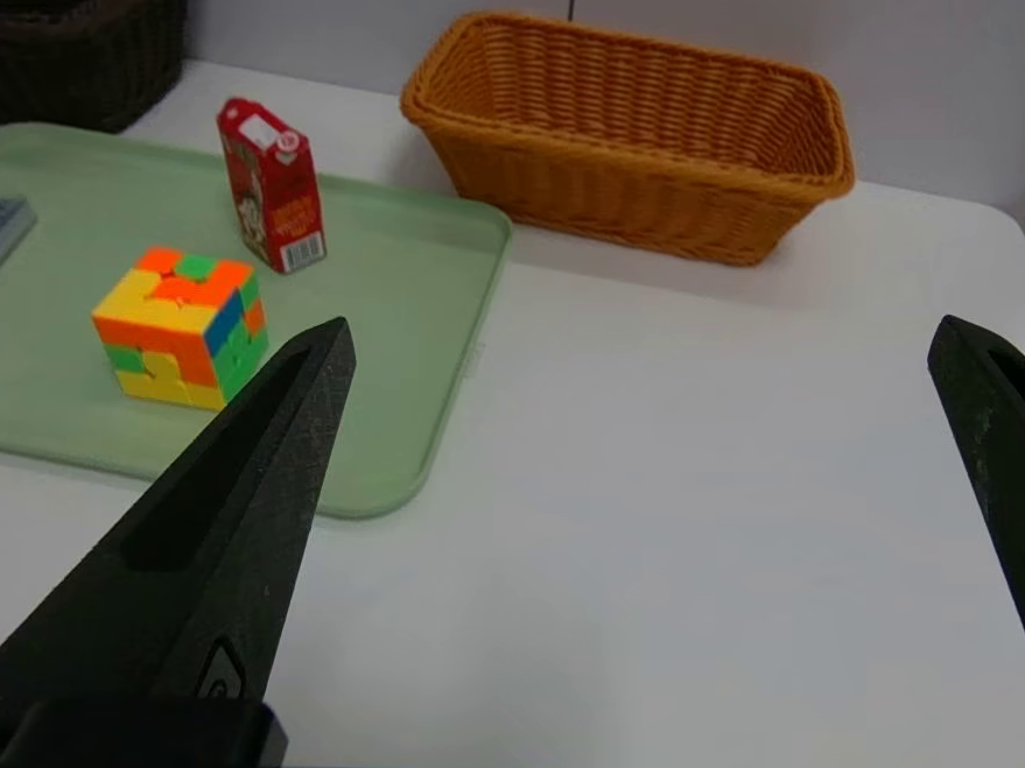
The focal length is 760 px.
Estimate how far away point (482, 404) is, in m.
0.416
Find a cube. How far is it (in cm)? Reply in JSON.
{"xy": [182, 326], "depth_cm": 34.9}
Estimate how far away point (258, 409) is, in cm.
9.6
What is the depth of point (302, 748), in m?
0.282
